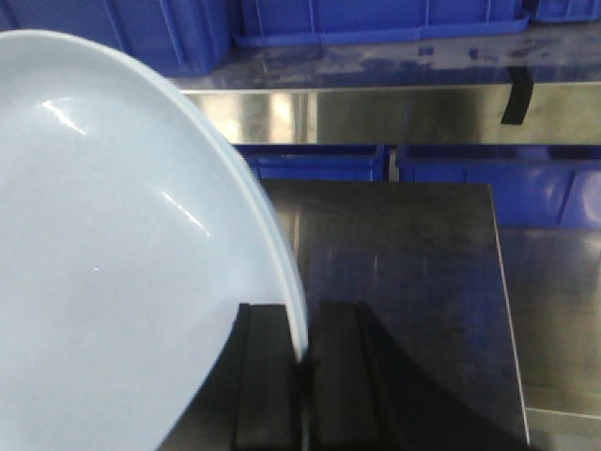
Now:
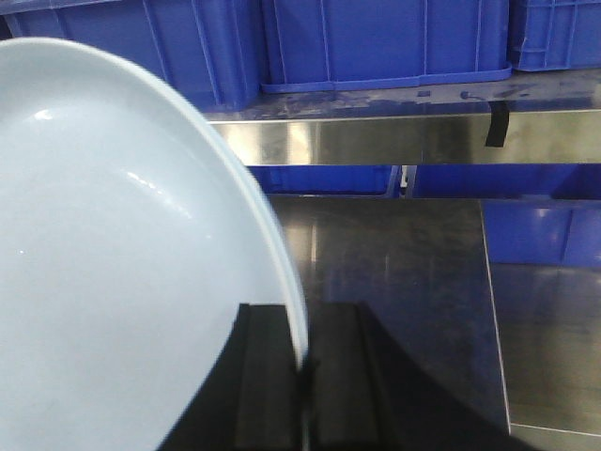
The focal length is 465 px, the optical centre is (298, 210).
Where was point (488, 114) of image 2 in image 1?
[508, 85]
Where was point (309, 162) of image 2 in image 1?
[292, 140]
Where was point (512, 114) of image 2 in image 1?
[536, 86]
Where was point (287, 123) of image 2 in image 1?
[266, 94]
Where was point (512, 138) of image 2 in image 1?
[533, 115]
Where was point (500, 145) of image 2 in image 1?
[519, 122]
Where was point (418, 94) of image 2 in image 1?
[419, 51]
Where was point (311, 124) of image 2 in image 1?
[294, 96]
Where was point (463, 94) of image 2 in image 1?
[472, 52]
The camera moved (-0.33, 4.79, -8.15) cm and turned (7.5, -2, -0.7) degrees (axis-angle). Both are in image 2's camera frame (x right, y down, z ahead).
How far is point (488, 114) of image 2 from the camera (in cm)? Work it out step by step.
In image 1: (508, 85)
Lens distortion: small
Without the rotation = (508, 85) rotated by (-7.5, 2, 0.7) degrees = (523, 150)
Parallax in y = 150 - 114 = 36 px
Pixels from centre = 150 - 210 = -60 px
Depth = (focal length * move down - pixels from centre * move ahead) / parallax = (465 * 4.79 - (-60) * (-8.15)) / 36 = (2227.35 - 489) / 36 = 1738.35 / 36 = 48.3 cm
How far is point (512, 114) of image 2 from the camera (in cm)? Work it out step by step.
In image 1: (536, 86)
Lens distortion: small
Without the rotation = (536, 86) rotated by (-7.5, 2, 0.7) degrees = (552, 151)
Parallax in x = 552 - 512 = 40 px
Pixels from centre = 552 - 298 = 254 px
Depth = (focal length * move right - pixels from centre * move ahead) / parallax = (465 * (-0.33) - 254 * (-8.15)) / 40 = (-153.45 - (-2070.1)) / 40 = 1916.65 / 40 = 47.9 cm
